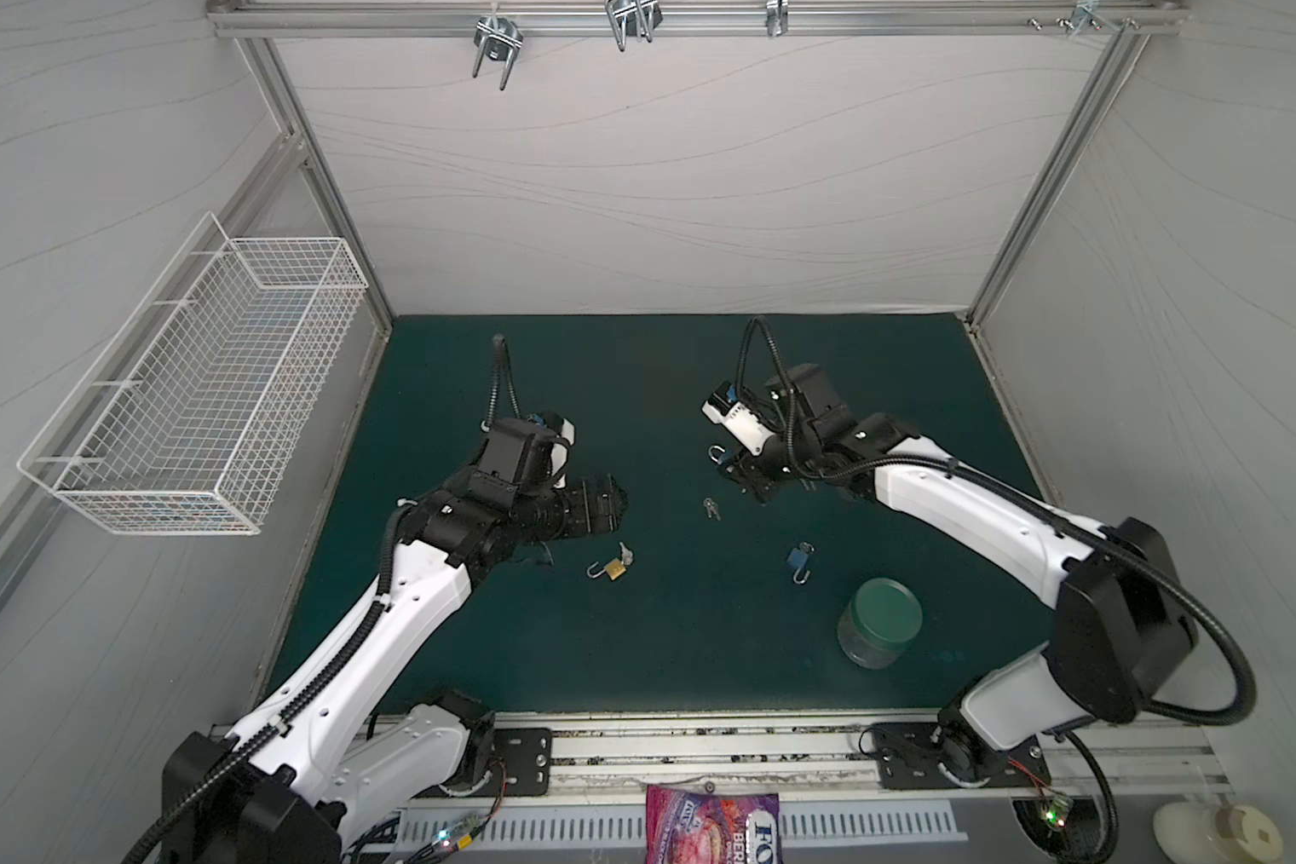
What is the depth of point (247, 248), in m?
0.782
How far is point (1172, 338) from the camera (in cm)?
81.8
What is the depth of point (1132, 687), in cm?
43.9
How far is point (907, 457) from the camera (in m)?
0.585
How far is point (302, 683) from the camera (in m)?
0.434
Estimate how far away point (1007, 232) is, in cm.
113.2
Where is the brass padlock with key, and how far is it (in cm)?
(615, 569), 90.1 cm
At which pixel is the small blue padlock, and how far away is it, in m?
(798, 556), 0.923 m
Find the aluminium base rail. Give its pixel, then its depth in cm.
(802, 755), 77.1 cm
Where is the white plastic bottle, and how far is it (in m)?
(1209, 838), 0.647 m
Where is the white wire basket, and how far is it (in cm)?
(197, 411), 69.9 cm
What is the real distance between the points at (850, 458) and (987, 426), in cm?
63.5
